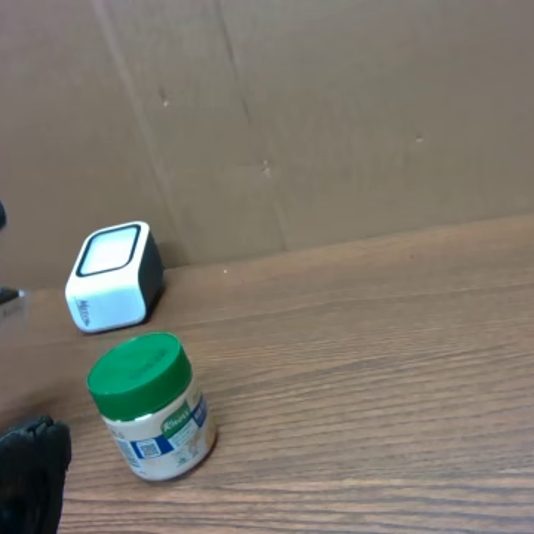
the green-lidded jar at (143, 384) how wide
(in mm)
around 62 millimeters
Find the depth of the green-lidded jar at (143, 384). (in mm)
around 302 millimeters
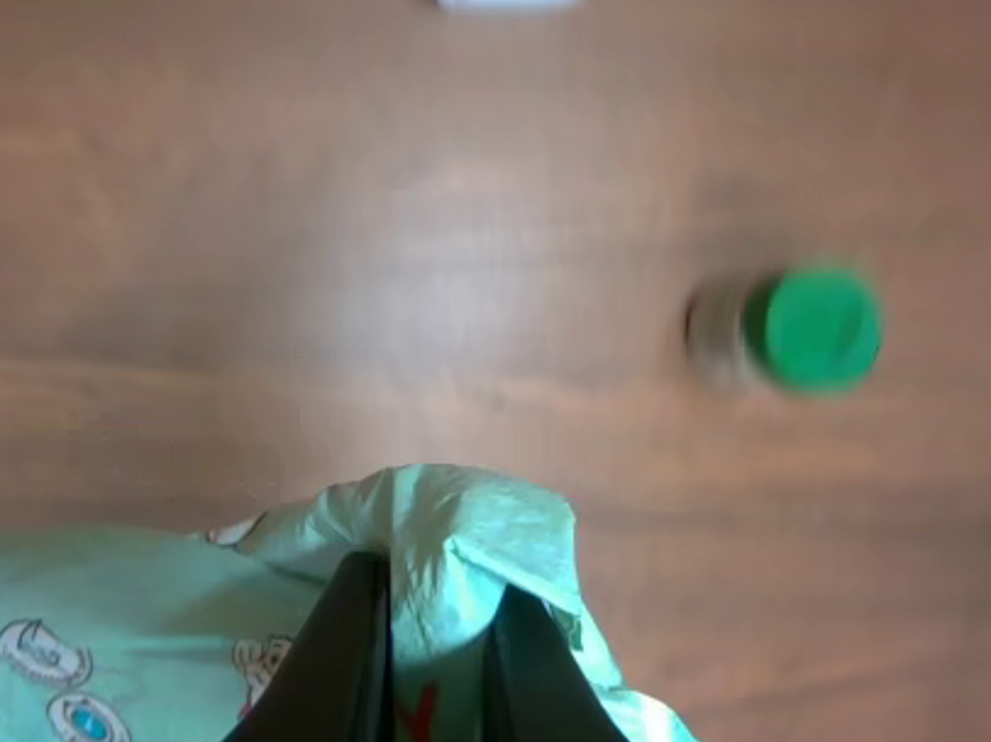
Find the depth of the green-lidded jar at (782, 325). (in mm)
around 395 millimeters
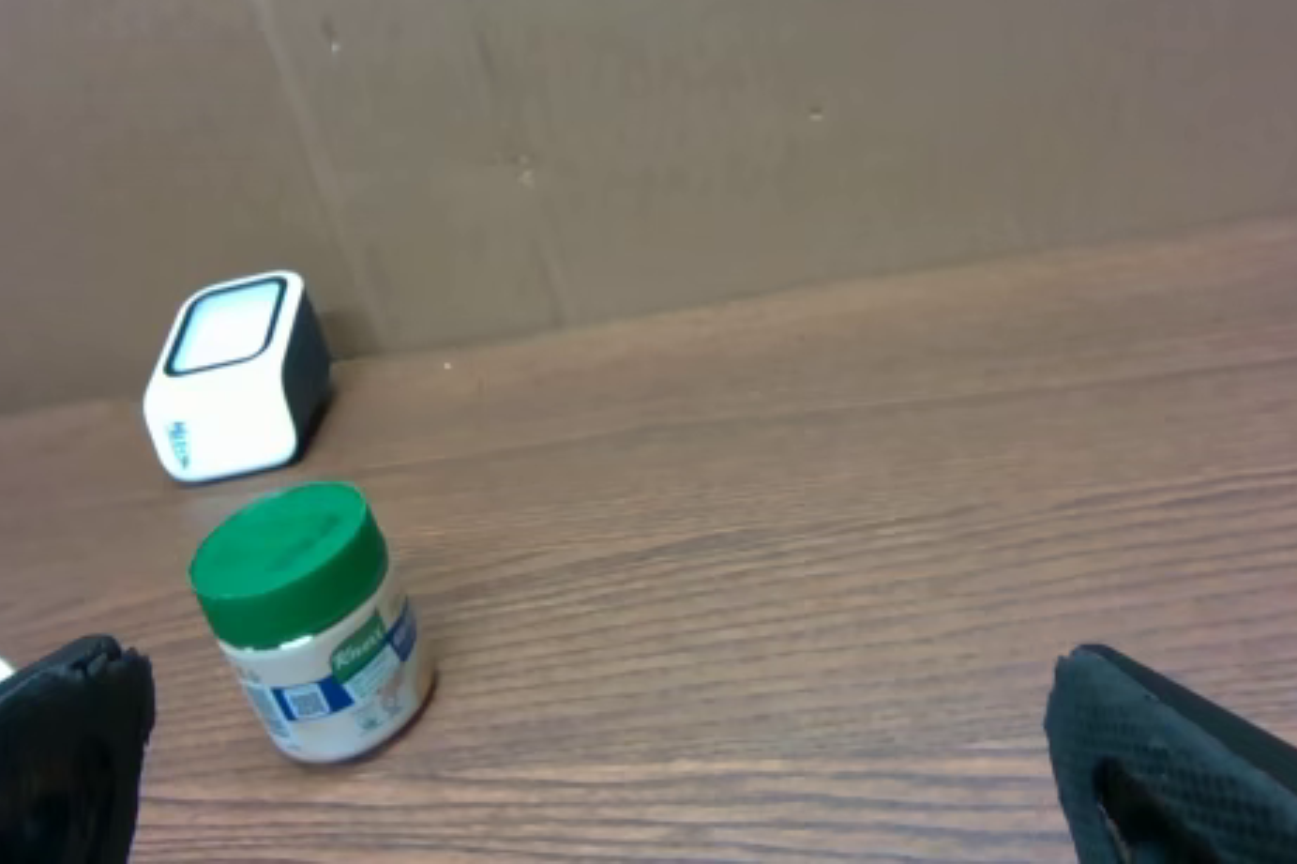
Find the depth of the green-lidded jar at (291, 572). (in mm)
around 305 millimeters
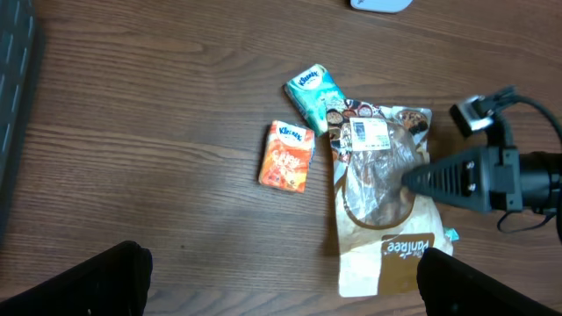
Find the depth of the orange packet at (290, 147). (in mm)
around 319 millimeters
